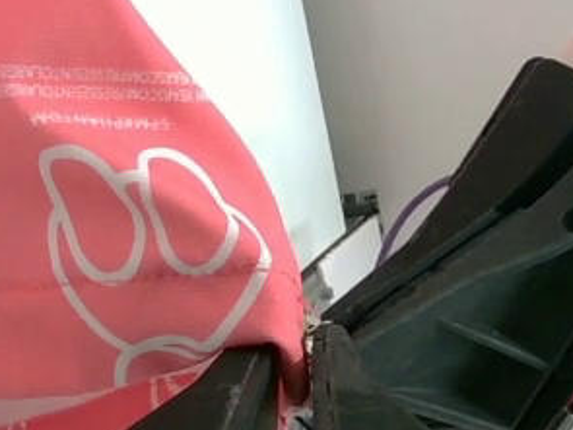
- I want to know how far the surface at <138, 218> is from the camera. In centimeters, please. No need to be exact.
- 14 cm.
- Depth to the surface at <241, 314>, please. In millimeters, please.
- 131 mm.
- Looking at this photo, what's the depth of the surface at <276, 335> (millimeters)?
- 131 mm.
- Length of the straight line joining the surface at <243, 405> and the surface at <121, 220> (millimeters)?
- 49 mm.
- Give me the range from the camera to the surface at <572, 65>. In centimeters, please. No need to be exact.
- 24 cm.
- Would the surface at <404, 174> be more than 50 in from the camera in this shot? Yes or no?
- No.
